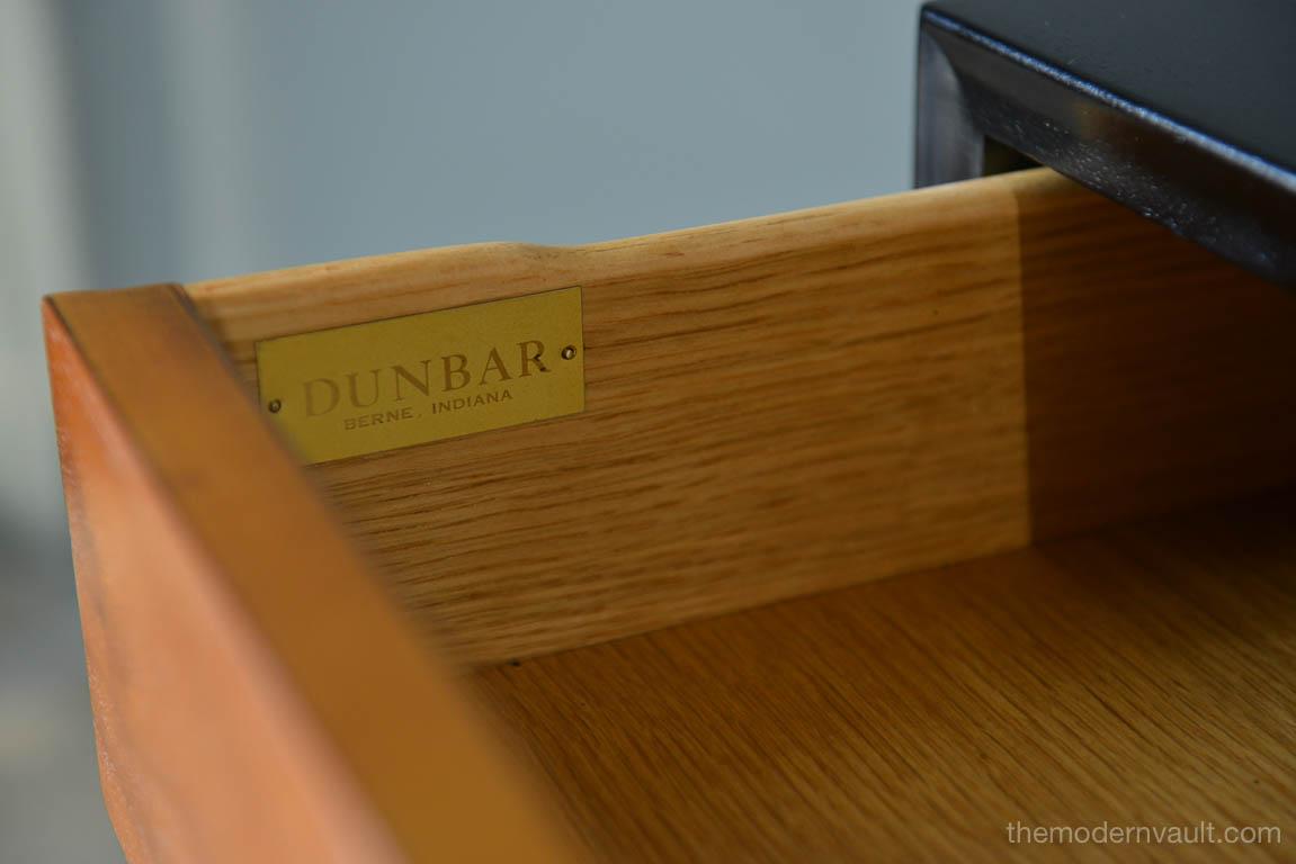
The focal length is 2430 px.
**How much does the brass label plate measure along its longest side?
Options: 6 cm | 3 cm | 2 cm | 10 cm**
6 cm

